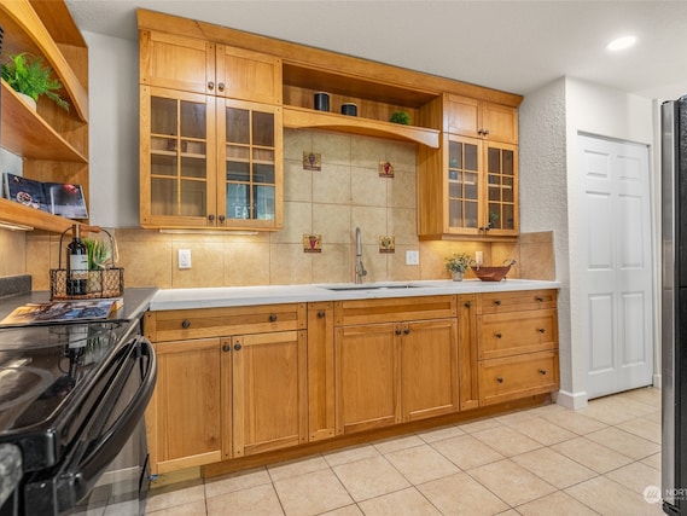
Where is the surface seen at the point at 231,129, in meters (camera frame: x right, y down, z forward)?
(-0.66, -0.75, 2.24)

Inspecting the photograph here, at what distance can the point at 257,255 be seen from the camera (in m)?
2.56

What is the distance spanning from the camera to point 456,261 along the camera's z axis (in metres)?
3.03

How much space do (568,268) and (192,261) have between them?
2597 millimetres

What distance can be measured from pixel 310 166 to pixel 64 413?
7.87 feet

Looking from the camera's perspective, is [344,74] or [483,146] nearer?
[344,74]

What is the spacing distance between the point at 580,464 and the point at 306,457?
146 centimetres

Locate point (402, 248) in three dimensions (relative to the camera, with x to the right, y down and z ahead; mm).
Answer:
(470, -76, 3024)

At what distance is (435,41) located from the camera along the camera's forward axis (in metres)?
2.35

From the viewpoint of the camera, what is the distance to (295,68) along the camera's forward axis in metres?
2.43

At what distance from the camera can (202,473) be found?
76.7 inches

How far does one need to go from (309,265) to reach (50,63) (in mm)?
1727

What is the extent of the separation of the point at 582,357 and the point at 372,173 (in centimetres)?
207

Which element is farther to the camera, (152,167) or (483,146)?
(483,146)

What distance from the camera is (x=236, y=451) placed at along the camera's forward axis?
190cm

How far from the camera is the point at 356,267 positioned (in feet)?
9.26

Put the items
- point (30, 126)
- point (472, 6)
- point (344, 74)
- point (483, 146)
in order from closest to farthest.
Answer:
point (30, 126)
point (472, 6)
point (344, 74)
point (483, 146)

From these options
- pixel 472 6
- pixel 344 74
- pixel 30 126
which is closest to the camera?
pixel 30 126

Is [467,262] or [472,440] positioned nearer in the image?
[472,440]

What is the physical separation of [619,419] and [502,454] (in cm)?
106

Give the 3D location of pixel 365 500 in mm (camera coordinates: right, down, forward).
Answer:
(99, 1102, 1731)

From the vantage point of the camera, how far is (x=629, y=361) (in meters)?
3.03

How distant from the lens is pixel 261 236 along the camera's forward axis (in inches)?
101
